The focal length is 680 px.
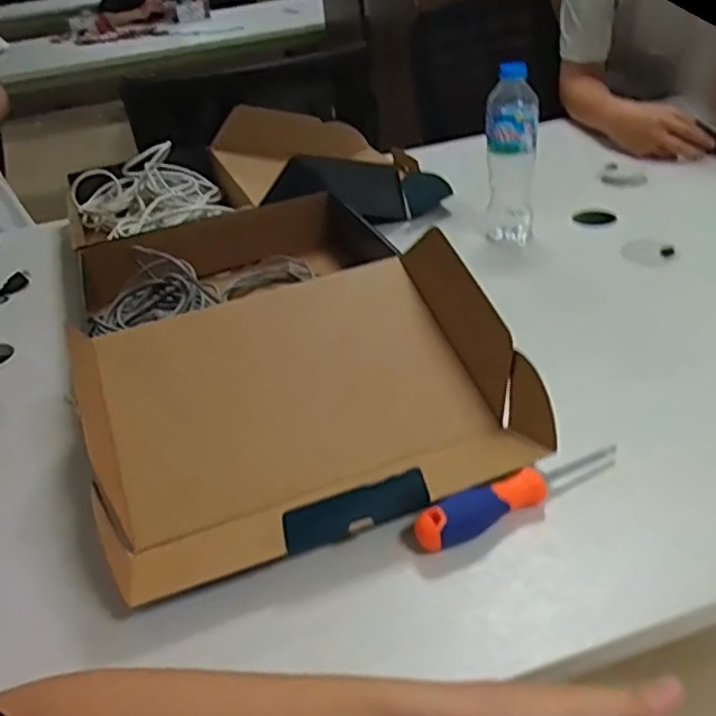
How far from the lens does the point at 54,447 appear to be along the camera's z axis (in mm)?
637

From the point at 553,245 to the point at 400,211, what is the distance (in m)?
0.23

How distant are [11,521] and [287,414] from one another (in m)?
0.27

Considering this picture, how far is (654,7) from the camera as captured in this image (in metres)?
1.32

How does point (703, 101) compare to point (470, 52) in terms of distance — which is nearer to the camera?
point (703, 101)

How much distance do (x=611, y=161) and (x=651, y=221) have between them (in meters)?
0.22

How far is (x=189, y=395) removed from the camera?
617 millimetres

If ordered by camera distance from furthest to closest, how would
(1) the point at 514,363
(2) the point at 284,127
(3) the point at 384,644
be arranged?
(2) the point at 284,127 → (1) the point at 514,363 → (3) the point at 384,644

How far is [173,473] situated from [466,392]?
26.8 cm

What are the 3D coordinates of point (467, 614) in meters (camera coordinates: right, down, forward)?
(0.074, 0.173, 0.457)

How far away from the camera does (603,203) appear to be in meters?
1.00

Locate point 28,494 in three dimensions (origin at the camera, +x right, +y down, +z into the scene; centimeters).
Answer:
(-30.0, 12.4, 61.8)

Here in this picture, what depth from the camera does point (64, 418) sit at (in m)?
0.66

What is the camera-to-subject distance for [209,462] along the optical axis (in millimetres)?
585

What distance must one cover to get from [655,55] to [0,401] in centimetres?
136.1

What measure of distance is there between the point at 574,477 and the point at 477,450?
85mm

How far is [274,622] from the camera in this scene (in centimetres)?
47.3

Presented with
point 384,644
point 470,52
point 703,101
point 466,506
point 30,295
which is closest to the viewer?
point 384,644

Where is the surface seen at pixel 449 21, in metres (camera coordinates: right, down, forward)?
(0.212, -0.780, 1.574)

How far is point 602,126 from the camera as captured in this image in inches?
48.56

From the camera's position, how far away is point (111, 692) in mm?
342

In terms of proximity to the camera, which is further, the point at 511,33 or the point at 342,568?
the point at 511,33

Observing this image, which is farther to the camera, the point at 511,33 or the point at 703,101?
the point at 511,33
